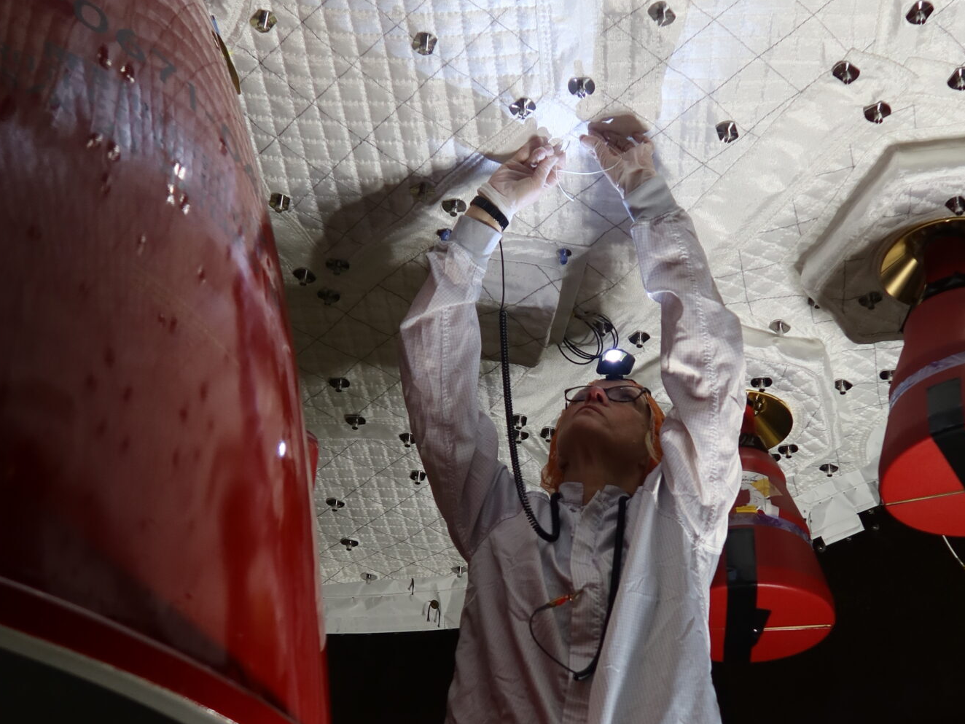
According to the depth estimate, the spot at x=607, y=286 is 3.02 metres from the camera.
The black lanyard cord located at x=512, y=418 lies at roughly 2.71 metres from the camera.
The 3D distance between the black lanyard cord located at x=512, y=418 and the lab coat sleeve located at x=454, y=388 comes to 0.11 metres.
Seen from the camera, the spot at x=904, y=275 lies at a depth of 2.97 metres.
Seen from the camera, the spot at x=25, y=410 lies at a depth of 1.52 metres.
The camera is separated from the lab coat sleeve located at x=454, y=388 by 2.67 metres.
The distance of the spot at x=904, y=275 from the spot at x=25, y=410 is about 1.82 metres.
